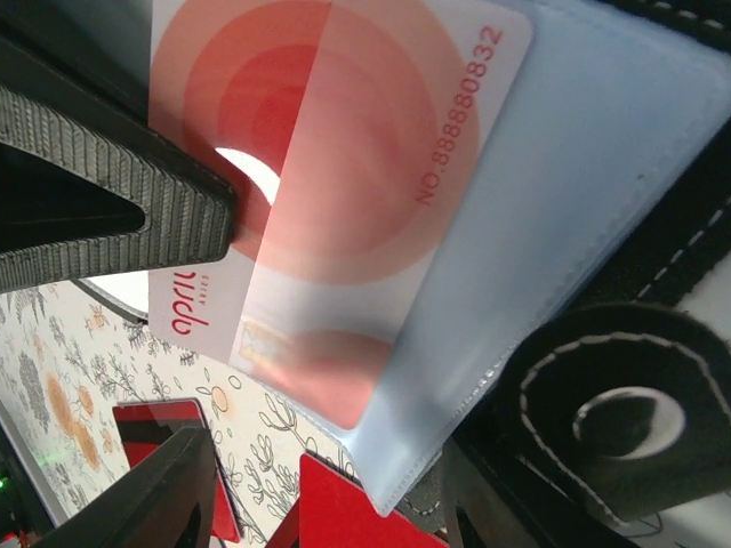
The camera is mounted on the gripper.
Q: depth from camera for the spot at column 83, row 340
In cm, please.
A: 23.5 cm, roughly.
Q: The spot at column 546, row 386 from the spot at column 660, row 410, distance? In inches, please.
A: Around 0.6 in.
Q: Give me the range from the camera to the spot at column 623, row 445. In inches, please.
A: The camera is 3.0 in from the spot at column 623, row 445.
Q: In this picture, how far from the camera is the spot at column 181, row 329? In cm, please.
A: It's roughly 10.8 cm from the lens.
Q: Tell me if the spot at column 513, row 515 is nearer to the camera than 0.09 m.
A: Yes
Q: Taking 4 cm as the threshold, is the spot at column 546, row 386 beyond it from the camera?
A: Yes
